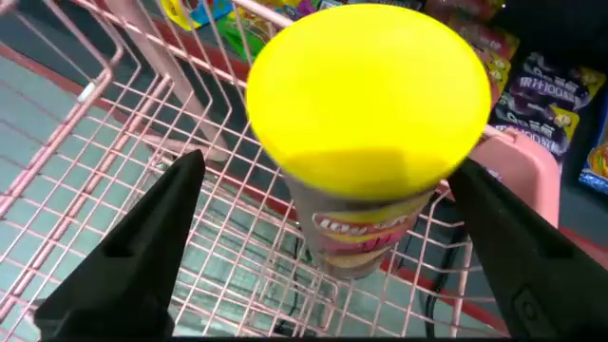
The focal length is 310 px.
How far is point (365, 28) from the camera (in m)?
0.096
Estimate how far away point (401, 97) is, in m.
0.086
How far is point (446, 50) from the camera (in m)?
0.091
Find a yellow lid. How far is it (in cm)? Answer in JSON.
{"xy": [369, 90], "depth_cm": 8.8}
